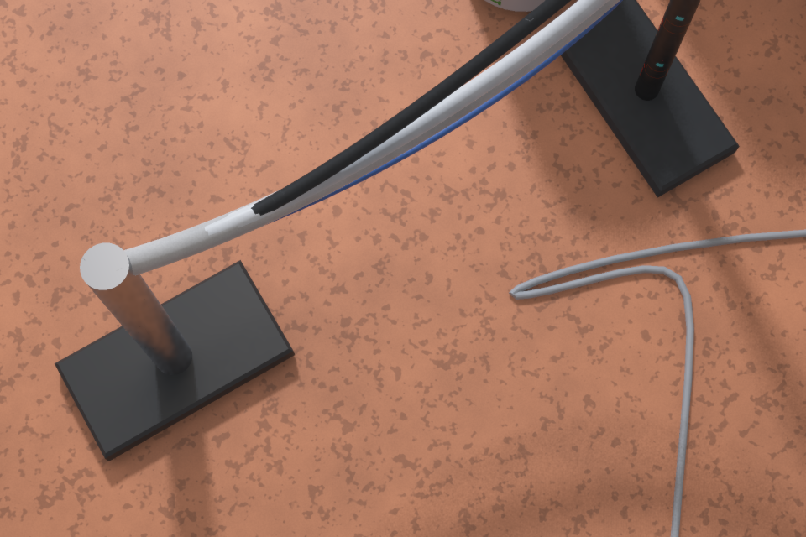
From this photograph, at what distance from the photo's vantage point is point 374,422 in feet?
2.485

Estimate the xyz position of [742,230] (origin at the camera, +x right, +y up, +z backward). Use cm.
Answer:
(19.8, 2.2, -78.9)

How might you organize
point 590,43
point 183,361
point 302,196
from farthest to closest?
point 590,43
point 183,361
point 302,196

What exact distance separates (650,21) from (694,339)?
7.63 inches

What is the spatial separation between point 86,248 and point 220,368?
112 millimetres

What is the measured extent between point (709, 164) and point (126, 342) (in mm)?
351

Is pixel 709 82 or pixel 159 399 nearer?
pixel 159 399

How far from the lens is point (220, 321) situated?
758mm

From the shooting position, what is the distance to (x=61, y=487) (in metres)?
0.747

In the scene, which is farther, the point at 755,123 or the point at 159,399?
the point at 755,123

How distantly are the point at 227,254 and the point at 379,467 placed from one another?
15.2 centimetres

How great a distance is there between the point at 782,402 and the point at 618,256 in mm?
123

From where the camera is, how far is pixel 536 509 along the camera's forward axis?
29.29 inches

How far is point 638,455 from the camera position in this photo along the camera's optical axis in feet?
2.468

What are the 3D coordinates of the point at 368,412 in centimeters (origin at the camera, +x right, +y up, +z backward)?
(-2.0, -8.1, -75.9)

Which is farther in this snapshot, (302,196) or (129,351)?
(129,351)

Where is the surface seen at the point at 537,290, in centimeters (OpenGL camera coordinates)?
(7.7, -1.3, -77.4)

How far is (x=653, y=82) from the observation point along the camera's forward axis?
770 mm

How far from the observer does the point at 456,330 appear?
30.39 inches

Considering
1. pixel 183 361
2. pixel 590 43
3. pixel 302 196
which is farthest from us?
pixel 590 43

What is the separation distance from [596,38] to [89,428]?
0.371 m

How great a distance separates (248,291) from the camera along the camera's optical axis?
0.763 metres

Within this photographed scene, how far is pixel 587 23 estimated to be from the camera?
62.2 cm
